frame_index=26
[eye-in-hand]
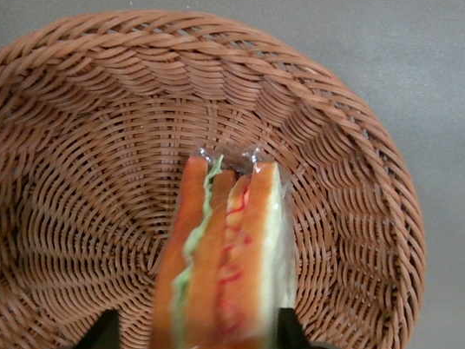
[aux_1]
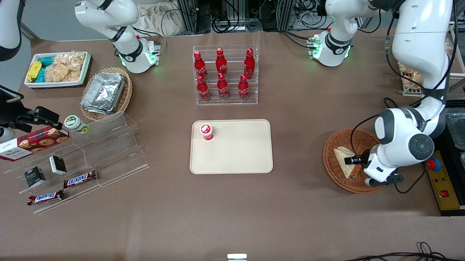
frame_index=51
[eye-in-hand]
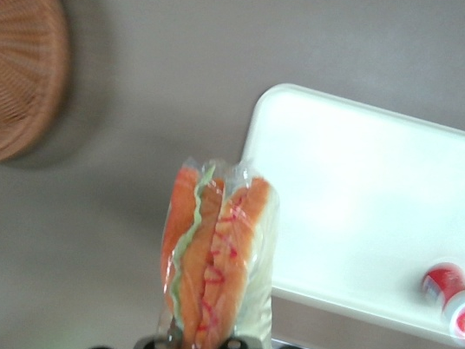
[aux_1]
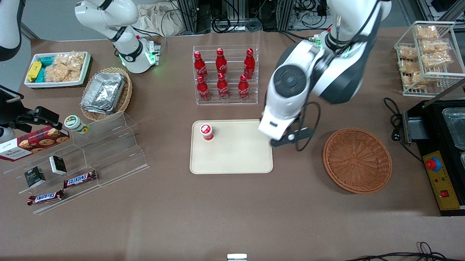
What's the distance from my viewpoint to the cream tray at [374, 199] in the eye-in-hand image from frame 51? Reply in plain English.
The cream tray at [374, 199] in the eye-in-hand image from frame 51 sits 41.5 cm from the camera.

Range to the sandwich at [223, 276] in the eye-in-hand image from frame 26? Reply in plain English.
The scene depth at the sandwich at [223, 276] in the eye-in-hand image from frame 26 is 13.8 cm.

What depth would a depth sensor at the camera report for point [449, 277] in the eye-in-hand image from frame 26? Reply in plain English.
Measured from the camera, point [449, 277] in the eye-in-hand image from frame 26 is 23.9 cm away.

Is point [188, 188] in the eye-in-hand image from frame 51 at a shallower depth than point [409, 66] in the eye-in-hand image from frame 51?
yes

